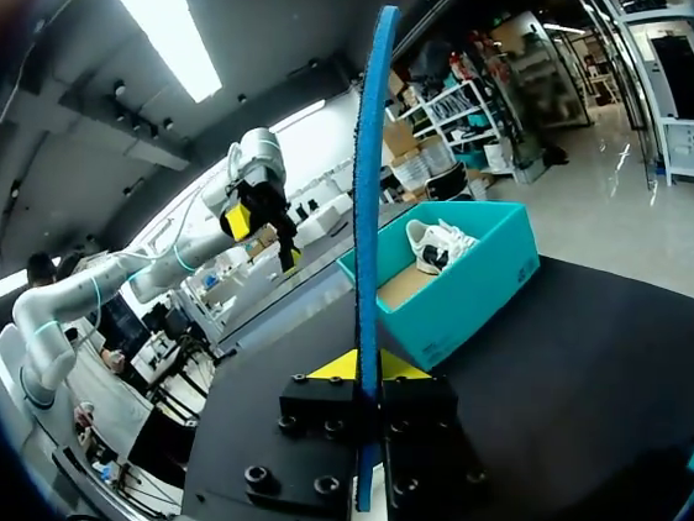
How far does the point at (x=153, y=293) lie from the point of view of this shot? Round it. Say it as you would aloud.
fifty-nine centimetres
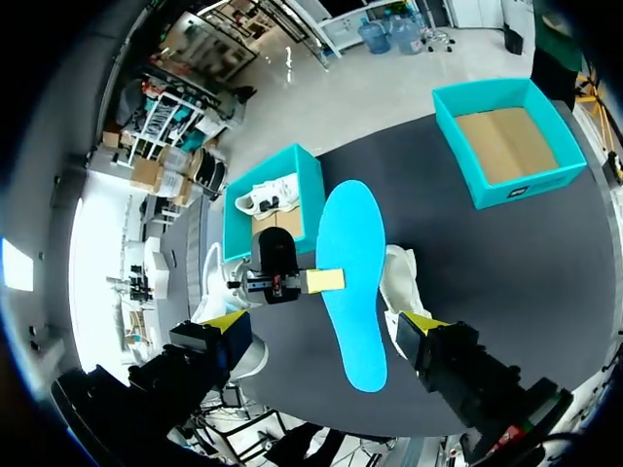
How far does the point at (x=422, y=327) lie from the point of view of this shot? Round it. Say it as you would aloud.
eight centimetres
